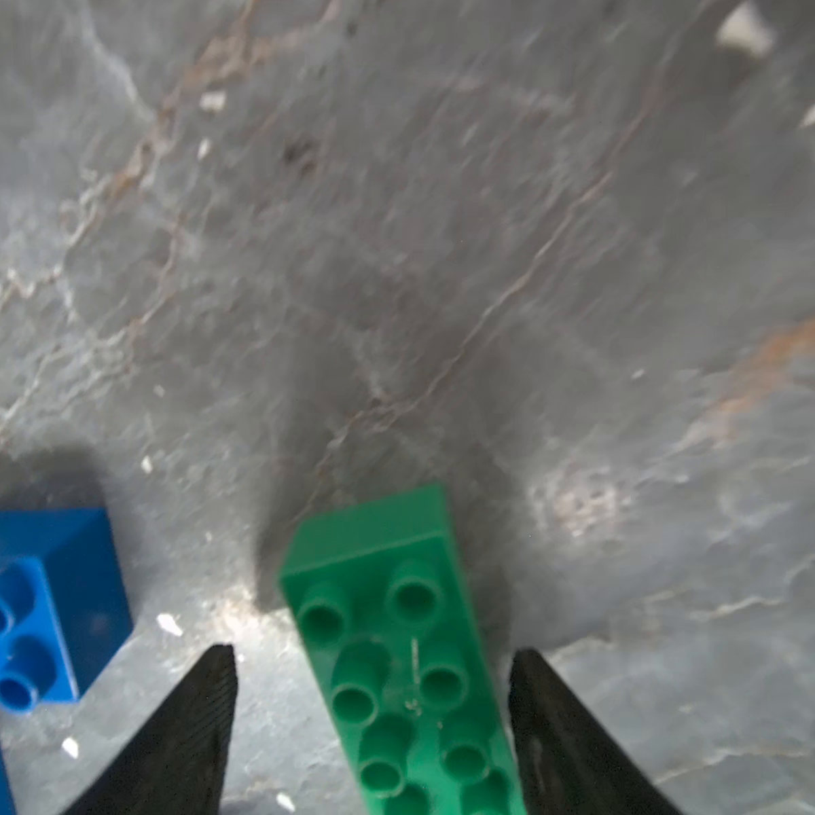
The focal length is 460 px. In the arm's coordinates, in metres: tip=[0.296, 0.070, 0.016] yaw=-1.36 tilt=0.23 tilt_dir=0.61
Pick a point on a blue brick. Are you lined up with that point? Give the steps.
Blue brick: at (10, 607)
Where the gripper would land: (380, 669)
Gap right in the image ≈ -0.066 m
Gap up in the image ≈ 0.019 m
Image right, in the arm's axes = (cos(yaw), sin(yaw)) = (cos(-1.36), sin(-1.36)) = (0.209, -0.978)
Image up, in the arm's axes = (-sin(yaw), cos(yaw)) = (0.978, 0.209)
Move = gap right · image right + gap up · image up = -0.066 · (0.209, -0.978) + 0.019 · (0.978, 0.209) = (0.005, 0.069) m
Goal = tip + move = (0.296, 0.070) + (0.005, 0.069) = (0.301, 0.139) m
Distance to move = √(0.005² + 0.069²) = 0.069 m
Lined up (within 0.02 m)? 0.069 ≥ 0.02, so no
